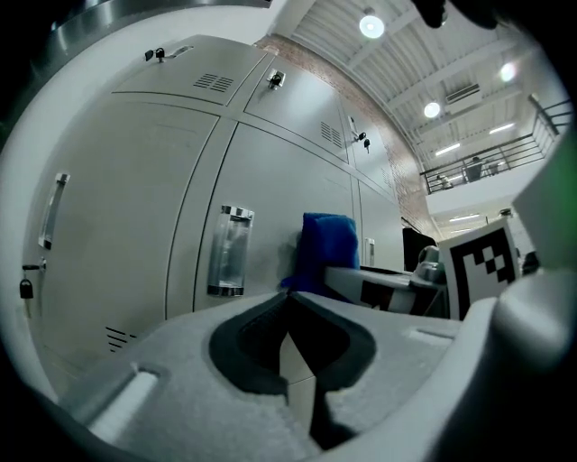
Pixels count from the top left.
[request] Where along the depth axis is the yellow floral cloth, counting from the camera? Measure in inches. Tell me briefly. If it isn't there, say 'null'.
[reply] null
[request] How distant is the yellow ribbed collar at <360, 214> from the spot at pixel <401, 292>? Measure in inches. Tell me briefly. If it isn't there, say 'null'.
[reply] null
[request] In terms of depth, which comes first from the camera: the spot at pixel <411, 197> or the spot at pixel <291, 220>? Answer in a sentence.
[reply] Between the spot at pixel <411, 197> and the spot at pixel <291, 220>, the one more in the foreground is the spot at pixel <291, 220>.
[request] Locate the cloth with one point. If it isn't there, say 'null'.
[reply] <325, 253>
